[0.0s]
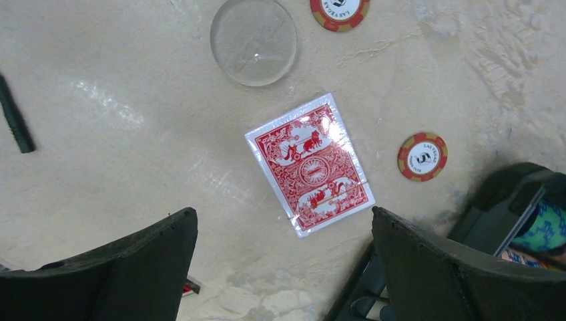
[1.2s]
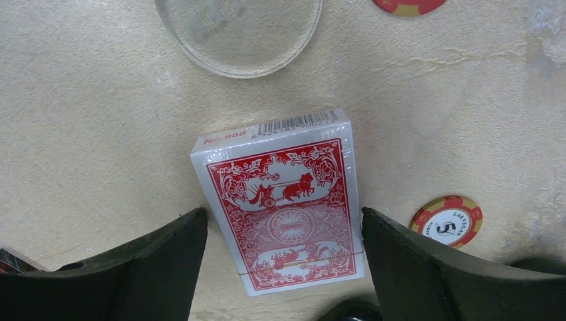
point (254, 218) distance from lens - 13.1 cm
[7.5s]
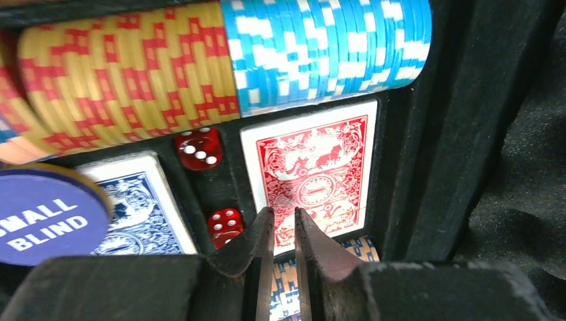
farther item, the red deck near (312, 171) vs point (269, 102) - The red deck near (312, 171)
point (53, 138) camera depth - 8.3 cm
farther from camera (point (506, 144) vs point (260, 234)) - Point (506, 144)
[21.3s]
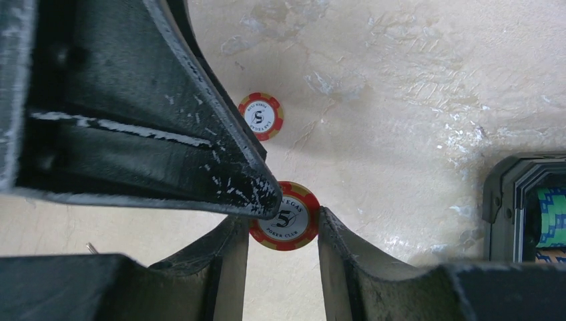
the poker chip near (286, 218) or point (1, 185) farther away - The poker chip near (286, 218)
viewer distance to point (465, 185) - 22.0 cm
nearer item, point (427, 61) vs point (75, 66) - Point (75, 66)
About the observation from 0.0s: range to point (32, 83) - 19.2 cm
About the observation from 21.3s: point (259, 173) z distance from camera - 10.4 cm
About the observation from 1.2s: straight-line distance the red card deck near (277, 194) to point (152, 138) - 6.1 cm
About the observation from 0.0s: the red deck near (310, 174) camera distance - 22.1 cm
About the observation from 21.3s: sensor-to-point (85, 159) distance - 8.3 cm
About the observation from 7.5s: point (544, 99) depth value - 10.8 cm
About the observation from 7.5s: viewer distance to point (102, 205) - 11.4 cm
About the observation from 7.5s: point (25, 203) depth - 10.2 cm
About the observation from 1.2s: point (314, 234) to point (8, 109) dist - 14.2 cm
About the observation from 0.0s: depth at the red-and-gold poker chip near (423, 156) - 22.8 cm
